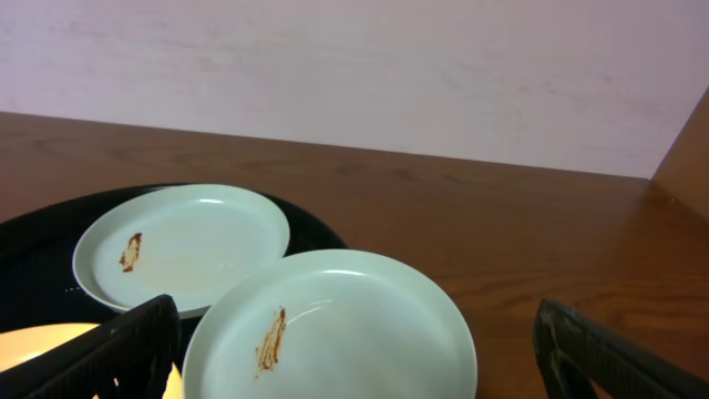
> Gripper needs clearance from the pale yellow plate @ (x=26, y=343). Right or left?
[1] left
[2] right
[2]
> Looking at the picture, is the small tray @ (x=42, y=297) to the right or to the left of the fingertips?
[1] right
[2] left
[2]
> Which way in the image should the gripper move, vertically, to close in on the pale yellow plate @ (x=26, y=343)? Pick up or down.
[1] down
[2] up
[1]
